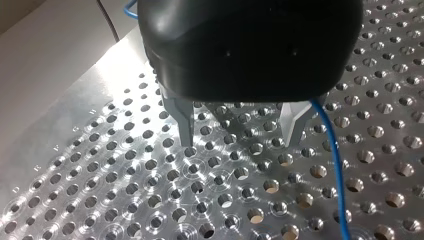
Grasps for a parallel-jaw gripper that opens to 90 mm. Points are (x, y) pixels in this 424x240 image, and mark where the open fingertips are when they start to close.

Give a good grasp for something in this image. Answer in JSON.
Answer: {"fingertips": [[292, 155], [382, 188]]}

